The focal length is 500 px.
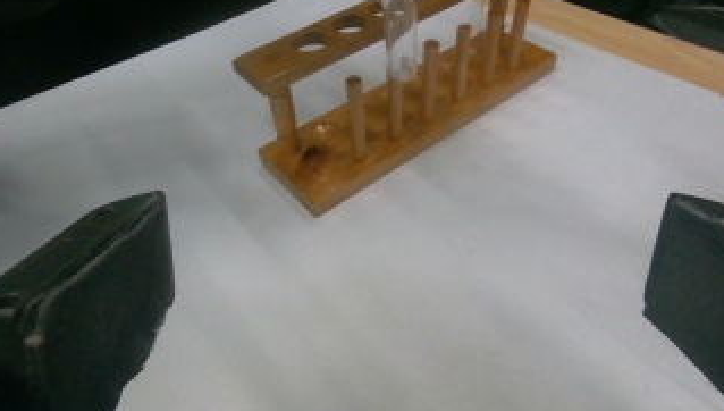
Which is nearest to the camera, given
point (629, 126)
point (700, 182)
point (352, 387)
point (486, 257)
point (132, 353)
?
point (132, 353)

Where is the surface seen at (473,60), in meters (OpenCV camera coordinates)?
(0.088, -0.116, 0.388)

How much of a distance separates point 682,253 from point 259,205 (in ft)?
0.88

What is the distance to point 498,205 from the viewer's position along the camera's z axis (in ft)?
1.00

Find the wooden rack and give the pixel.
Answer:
[405,82]

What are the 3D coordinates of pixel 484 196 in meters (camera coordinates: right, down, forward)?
(0.077, -0.006, 0.311)

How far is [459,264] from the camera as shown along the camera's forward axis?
277 mm

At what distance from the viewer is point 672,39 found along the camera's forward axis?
1.502ft

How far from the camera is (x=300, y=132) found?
0.34 meters

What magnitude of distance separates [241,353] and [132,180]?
16.5cm

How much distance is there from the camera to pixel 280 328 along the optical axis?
257mm

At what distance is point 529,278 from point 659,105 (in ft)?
0.64

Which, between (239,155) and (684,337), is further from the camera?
(239,155)

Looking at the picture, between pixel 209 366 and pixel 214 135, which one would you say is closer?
pixel 209 366

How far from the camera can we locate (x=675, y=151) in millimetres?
327

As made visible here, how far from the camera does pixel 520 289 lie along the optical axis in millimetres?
264

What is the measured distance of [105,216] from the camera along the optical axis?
3.09 inches
